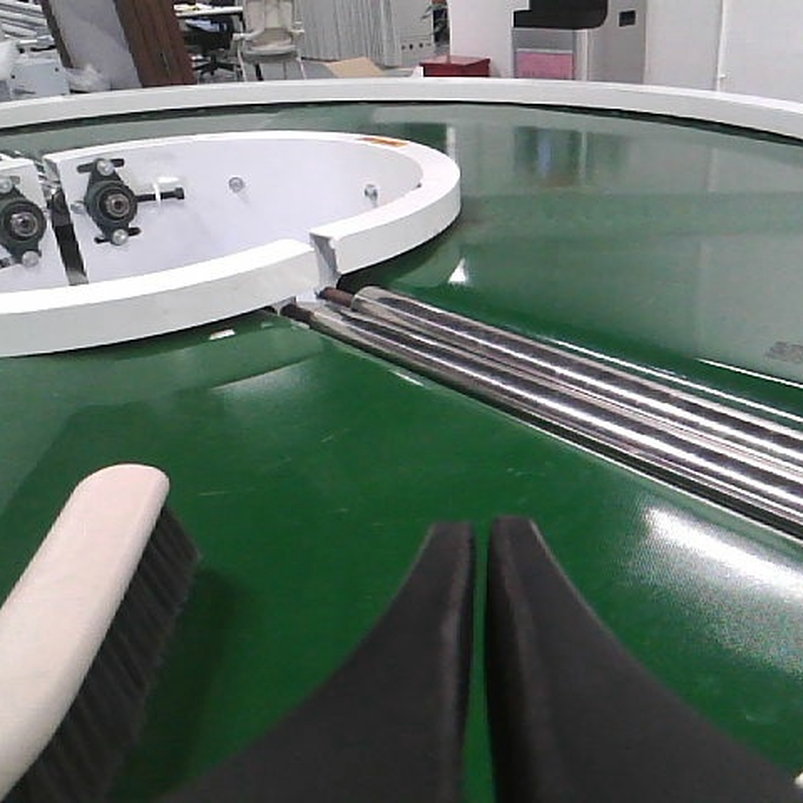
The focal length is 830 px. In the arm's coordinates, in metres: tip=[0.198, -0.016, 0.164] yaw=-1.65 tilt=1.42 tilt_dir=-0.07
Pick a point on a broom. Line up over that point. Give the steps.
Broom: pixel (42, 634)
Spot straight below the gripper: below the image
Offset right in the image ≈ -0.134 m
Offset up in the image ≈ 0.092 m
Image right, in the arm's axes = (cos(yaw), sin(yaw)) = (cos(-1.65), sin(-1.65)) = (-0.079, -0.997)
Image up, in the arm's axes = (-sin(yaw), cos(yaw)) = (0.997, -0.079)
Move = offset right × image right + offset up × image up = -0.134 × (-0.079, -0.997) + 0.092 × (0.997, -0.079) = (0.102, 0.126) m
New position = tip + move = (0.198, -0.016) + (0.102, 0.126) = (0.300, 0.110) m
Distance to move = √(0.102² + 0.126²) = 0.162 m
Already lined up (within 0.02 m)? 0.162 ≥ 0.02, so no
